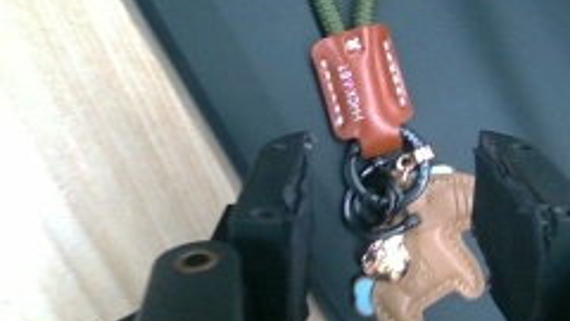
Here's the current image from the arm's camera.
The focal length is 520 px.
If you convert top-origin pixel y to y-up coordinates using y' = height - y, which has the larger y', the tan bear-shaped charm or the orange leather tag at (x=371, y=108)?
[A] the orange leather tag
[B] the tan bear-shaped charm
[A]
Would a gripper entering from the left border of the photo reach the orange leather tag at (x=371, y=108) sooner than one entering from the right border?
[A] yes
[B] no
[B]
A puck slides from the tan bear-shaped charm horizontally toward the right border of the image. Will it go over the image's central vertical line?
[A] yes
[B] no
[B]
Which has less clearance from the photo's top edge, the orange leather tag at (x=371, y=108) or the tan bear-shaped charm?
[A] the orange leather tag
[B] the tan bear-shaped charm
[A]
